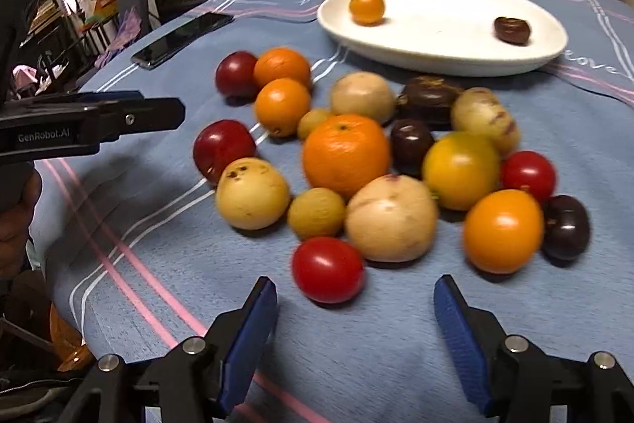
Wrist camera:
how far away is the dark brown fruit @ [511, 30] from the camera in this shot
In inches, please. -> About 10.2in.
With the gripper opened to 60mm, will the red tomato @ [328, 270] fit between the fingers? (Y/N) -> Y
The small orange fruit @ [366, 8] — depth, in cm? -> The camera is 29.2cm from the small orange fruit @ [366, 8].
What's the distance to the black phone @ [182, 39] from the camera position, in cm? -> 36.6cm, roughly.
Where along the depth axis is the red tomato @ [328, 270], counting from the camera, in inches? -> 4.7in.
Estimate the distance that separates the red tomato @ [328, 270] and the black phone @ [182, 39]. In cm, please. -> I get 42.9cm.
